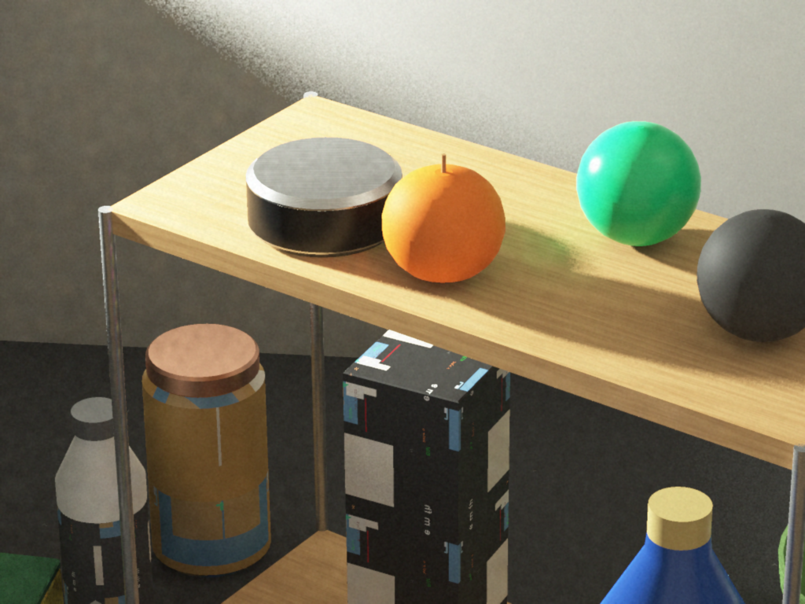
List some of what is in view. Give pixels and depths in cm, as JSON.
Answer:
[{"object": "ball", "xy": [755, 275], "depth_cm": 133.9}]

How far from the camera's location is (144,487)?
167.5 cm

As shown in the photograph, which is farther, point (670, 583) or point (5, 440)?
point (5, 440)

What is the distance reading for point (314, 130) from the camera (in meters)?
1.604

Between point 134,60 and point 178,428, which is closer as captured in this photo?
point 178,428

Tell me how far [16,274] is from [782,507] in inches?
23.38

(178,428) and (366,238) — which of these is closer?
(366,238)

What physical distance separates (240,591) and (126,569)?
12.7 cm

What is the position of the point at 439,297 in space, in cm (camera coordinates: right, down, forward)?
(1.9, -0.2, 142.3)

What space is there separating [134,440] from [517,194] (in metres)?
0.497

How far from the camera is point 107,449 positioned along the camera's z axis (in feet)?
5.424

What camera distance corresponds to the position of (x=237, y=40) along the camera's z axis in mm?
1912

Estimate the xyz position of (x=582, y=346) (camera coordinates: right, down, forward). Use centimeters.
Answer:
(9.1, 2.2, 137.7)

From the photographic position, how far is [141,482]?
167.1 cm

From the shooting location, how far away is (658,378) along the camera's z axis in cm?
134.9

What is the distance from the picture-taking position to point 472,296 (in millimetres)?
1424

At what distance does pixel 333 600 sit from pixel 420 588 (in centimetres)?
13.1

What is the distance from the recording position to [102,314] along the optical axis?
2.031 metres
